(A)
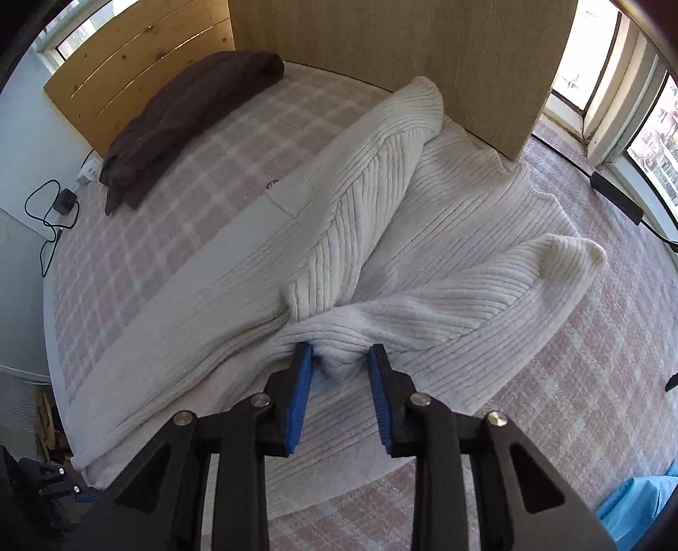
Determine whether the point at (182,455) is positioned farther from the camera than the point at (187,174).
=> No
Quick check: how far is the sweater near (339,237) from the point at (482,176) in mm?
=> Roughly 129 millimeters
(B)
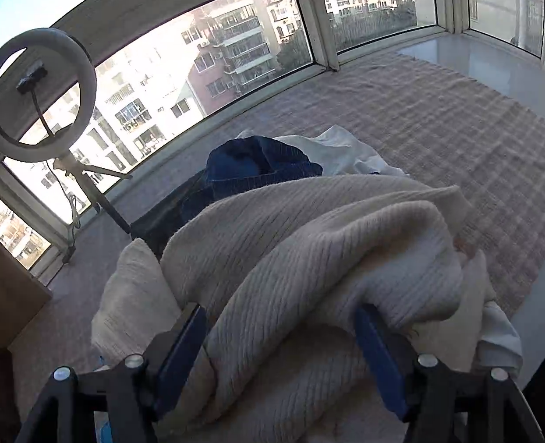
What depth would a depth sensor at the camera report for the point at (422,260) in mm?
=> Roughly 97 millimeters
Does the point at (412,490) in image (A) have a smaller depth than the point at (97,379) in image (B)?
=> No
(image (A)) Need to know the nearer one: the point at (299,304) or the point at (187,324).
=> The point at (299,304)
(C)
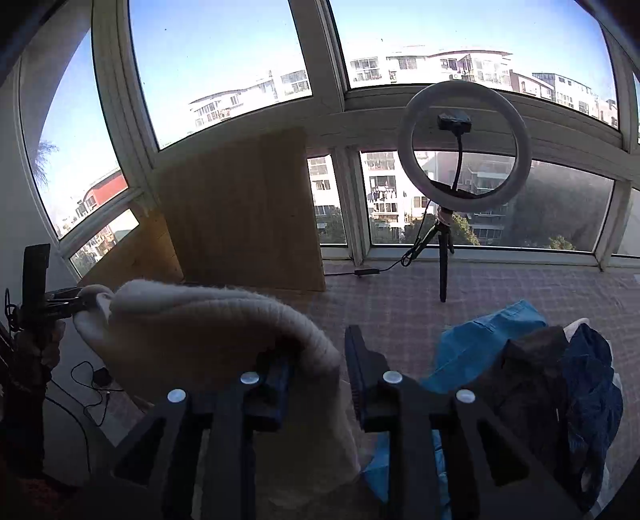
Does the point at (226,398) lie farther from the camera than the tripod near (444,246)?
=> No
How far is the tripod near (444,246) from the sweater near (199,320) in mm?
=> Roughly 556 millimeters
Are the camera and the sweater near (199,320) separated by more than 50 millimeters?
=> Yes
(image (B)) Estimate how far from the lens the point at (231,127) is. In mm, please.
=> Roughly 636 millimeters
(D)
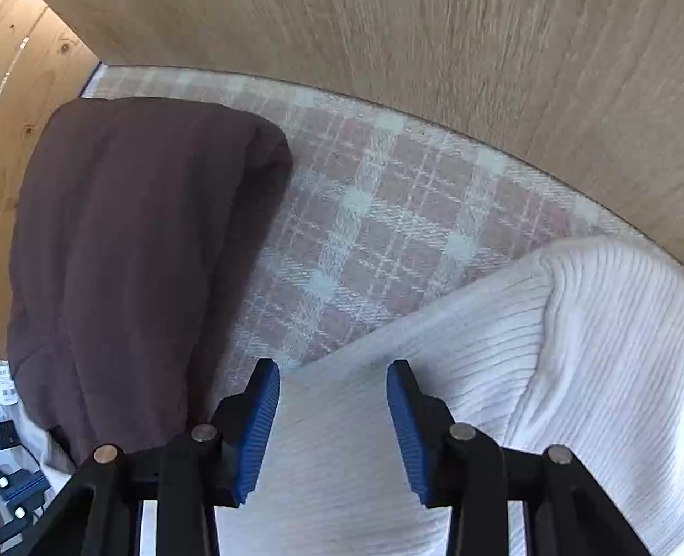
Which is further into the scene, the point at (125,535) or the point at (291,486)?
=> The point at (291,486)
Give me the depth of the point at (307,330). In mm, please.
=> Roughly 125 millimeters
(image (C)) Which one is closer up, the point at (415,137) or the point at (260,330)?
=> The point at (260,330)
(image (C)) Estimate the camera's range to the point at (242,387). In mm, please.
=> Roughly 74 millimeters
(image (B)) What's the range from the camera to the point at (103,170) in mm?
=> Roughly 548 millimeters
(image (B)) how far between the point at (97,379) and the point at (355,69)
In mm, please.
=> Roughly 839 millimeters
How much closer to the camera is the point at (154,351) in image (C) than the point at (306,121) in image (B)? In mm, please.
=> 457 millimeters
